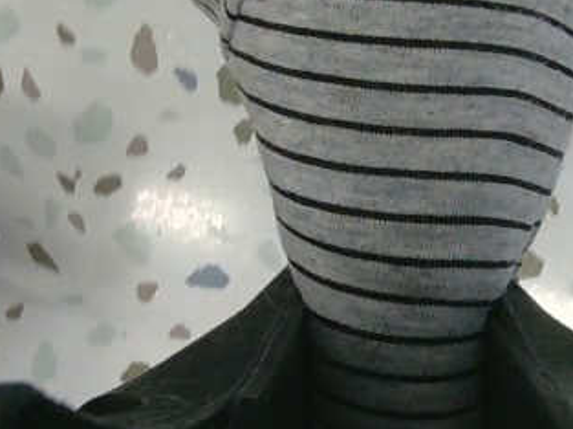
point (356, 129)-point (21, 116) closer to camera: point (356, 129)
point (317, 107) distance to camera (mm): 100
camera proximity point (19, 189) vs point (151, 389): point (151, 389)
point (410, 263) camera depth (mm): 102
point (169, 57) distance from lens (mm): 319
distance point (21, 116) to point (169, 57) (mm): 73
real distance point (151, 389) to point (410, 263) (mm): 39
